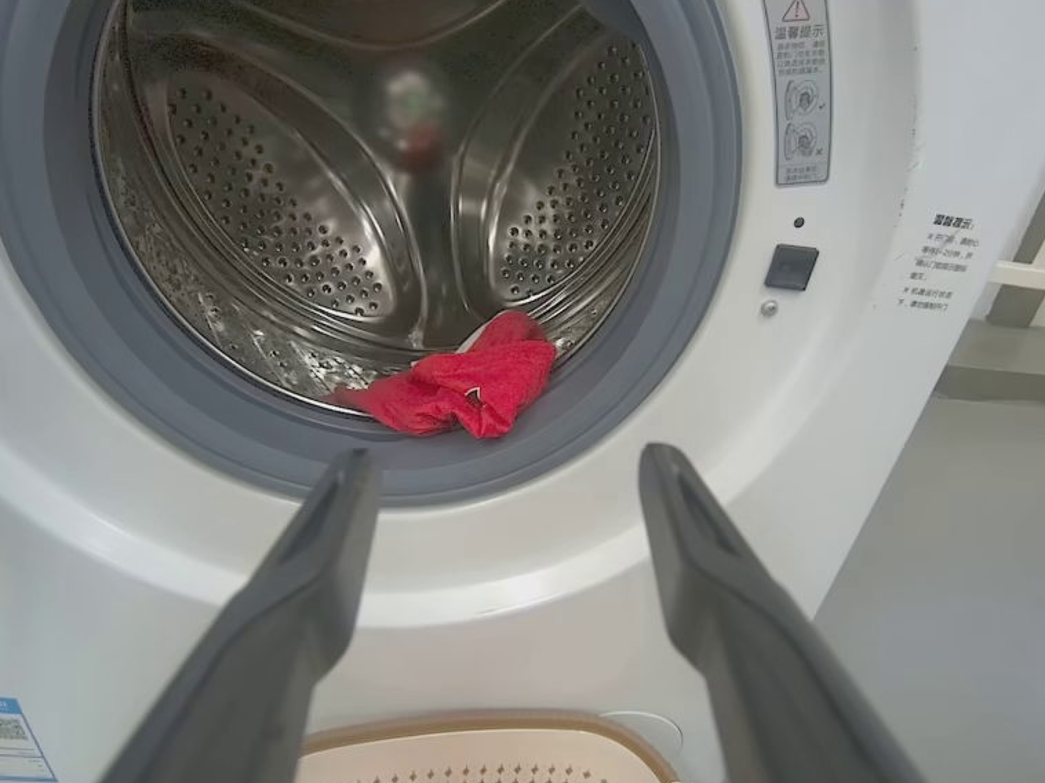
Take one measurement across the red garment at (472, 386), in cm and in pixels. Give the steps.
Physical span: about 10.8 cm
Edge pixels: (389, 426), (555, 348)
Apparent span = sqrt((555 - 389)^2 + (426 - 348)^2) = 183 px
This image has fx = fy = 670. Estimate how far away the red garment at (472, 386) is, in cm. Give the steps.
Depth = focal length * physical span / apparent span = 670 * 10.8 / 183 = 39.5 cm
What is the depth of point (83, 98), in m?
0.29
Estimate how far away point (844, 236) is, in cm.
31.3
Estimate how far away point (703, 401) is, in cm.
35.7
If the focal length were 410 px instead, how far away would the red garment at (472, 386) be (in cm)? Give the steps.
Depth = focal length * physical span / apparent span = 410 * 10.8 / 183 = 24.2 cm
